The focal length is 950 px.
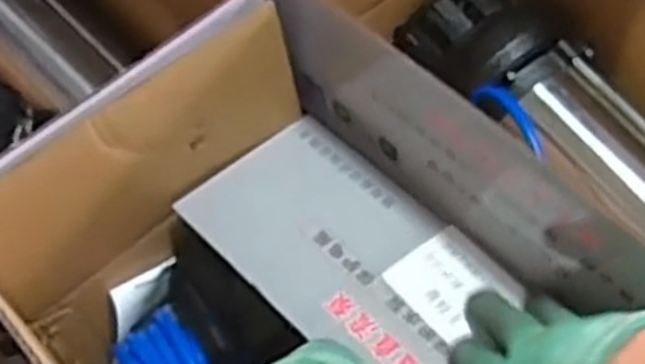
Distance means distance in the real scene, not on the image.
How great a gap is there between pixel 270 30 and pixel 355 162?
0.107 metres

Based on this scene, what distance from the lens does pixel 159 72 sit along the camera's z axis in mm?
544

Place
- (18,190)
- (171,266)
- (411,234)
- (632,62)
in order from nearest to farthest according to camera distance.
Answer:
(18,190) < (411,234) < (171,266) < (632,62)

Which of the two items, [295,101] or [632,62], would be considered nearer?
[295,101]

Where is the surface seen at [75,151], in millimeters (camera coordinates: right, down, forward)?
(-135, -17, 533)

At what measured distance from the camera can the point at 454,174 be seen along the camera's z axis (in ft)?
1.822

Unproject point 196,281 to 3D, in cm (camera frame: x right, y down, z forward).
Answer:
(-8.3, 6.6, 64.3)

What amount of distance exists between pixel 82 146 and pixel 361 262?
176mm

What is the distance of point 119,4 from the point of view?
803 mm

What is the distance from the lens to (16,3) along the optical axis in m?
0.793

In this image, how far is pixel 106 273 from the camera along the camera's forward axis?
0.619 meters

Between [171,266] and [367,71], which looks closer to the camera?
[367,71]

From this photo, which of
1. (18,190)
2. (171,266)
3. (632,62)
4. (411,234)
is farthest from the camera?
(632,62)

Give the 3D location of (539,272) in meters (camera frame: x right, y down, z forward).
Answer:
(0.125, 0.052, 0.541)

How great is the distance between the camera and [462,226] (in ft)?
1.899

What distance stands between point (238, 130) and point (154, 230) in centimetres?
8.5

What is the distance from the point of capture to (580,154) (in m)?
0.674

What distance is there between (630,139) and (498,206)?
0.163 m

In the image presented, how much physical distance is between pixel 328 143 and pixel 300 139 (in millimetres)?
19

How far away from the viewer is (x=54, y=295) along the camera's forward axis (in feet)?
1.918

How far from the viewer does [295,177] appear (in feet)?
2.022

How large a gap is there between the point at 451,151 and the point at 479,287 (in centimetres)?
8.4
